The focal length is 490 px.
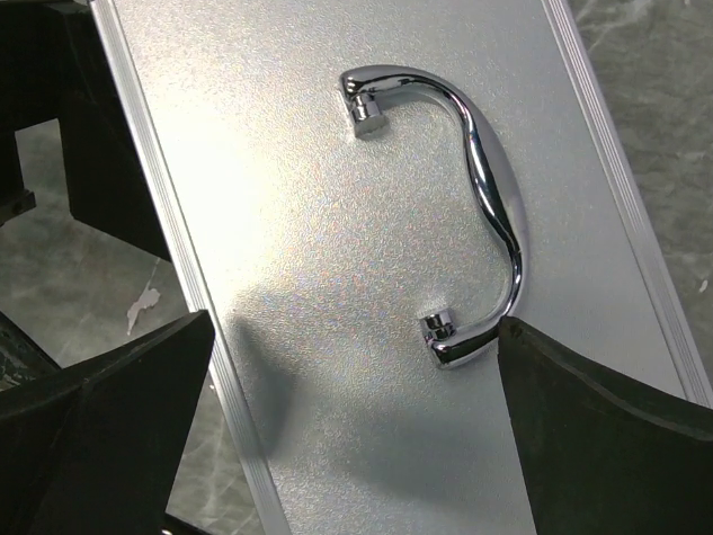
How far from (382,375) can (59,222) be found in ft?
0.94

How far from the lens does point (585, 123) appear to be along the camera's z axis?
0.519 ft

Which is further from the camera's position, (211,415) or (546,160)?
(211,415)

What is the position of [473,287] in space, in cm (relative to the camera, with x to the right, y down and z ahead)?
(3.8, 0.7, 15.9)

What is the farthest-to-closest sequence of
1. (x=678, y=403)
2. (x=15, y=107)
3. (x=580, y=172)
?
(x=15, y=107) > (x=580, y=172) > (x=678, y=403)

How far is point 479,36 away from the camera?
0.527 ft

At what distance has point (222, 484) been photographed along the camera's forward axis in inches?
12.97

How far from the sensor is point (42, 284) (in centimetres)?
34.2

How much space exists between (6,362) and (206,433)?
7.35 inches

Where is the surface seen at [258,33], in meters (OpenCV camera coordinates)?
(-0.034, -0.081, 0.168)

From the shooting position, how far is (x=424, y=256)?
6.38 inches

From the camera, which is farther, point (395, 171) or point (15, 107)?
point (15, 107)

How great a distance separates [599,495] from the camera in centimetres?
8.1

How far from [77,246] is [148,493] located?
0.918 feet

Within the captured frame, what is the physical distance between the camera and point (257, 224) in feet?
0.55

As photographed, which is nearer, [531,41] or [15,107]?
[531,41]

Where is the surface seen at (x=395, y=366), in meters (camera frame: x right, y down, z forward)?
(0.013, 0.033, 0.162)

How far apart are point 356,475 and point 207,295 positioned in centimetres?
7.8

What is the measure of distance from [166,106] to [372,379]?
0.385 feet

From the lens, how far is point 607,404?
0.08 m

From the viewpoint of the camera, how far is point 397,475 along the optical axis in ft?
0.53

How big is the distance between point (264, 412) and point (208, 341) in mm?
33

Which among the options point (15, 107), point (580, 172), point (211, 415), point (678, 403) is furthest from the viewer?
point (211, 415)
